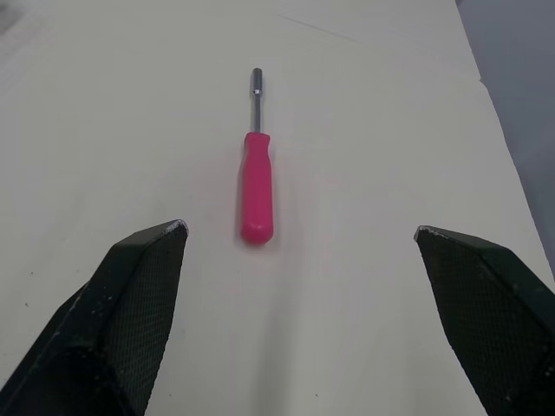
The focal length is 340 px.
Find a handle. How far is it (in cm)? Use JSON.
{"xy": [257, 227], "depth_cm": 19.9}
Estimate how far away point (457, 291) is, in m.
0.080
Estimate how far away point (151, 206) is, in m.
0.209
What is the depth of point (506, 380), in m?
0.064
